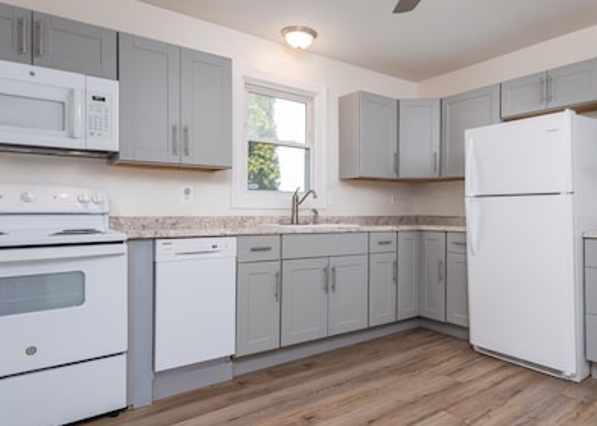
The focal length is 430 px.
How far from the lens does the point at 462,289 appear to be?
3292 mm

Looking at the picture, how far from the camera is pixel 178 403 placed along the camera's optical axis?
98.0 inches

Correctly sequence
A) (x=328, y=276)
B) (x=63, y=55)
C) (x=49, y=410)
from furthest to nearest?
(x=328, y=276), (x=63, y=55), (x=49, y=410)

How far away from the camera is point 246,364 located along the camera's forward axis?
2.89 m

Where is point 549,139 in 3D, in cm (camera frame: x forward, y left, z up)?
(245, -157, 46)

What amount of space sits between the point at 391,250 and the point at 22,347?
242cm

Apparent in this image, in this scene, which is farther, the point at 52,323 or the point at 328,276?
the point at 328,276

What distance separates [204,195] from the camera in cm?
333

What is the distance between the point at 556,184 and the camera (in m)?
2.41

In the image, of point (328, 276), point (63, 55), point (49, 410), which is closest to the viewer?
point (49, 410)

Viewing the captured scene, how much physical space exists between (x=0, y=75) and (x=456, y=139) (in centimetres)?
316

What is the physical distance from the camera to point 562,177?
2.38m

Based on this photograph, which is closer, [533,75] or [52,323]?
[52,323]

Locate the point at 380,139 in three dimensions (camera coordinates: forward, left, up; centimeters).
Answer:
(386, -78, 68)

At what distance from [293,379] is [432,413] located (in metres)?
0.92

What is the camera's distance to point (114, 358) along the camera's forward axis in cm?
237

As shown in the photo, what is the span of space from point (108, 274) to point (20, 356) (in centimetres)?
48

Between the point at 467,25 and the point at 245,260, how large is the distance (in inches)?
93.3

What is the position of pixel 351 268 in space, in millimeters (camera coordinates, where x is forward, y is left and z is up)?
(3246, -426, -425)

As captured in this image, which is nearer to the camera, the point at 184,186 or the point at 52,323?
the point at 52,323

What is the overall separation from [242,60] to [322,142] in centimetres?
96

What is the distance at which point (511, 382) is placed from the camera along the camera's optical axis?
2.46m

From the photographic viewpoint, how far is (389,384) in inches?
99.7
